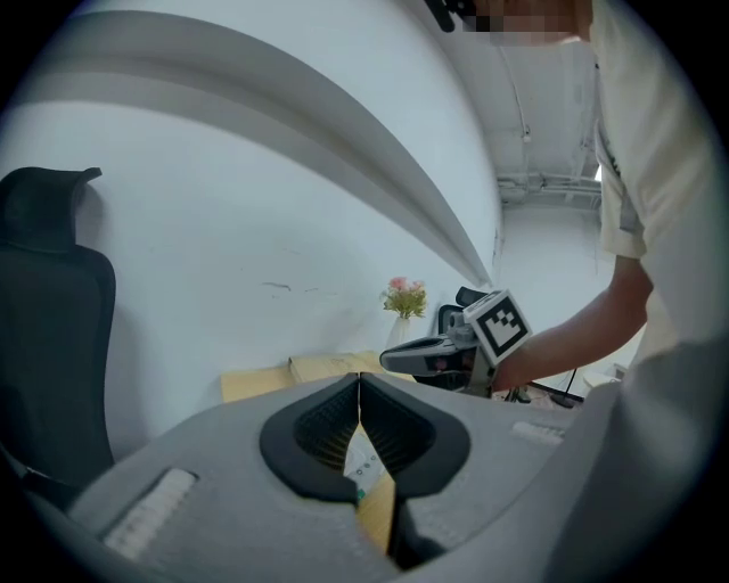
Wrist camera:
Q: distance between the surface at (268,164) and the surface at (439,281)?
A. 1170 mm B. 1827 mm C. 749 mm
A
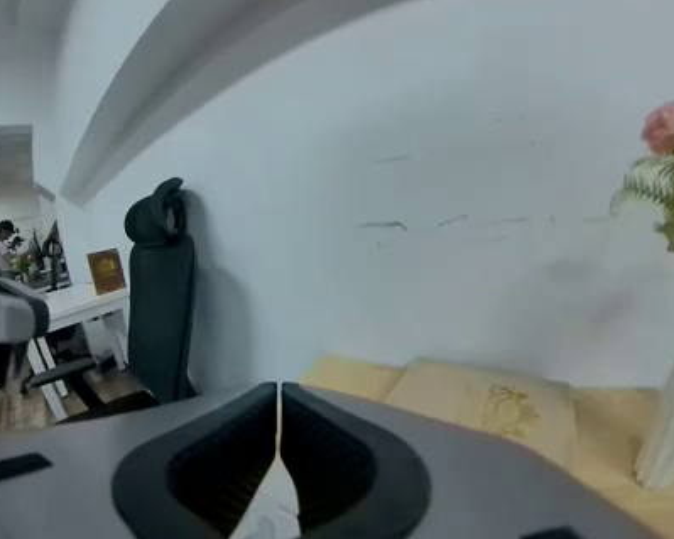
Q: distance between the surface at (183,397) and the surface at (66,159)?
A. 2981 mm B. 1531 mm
B
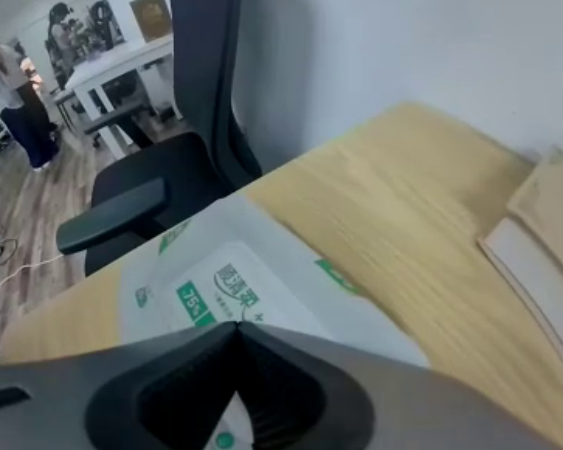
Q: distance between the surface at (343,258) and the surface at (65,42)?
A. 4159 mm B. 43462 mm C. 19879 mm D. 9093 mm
A
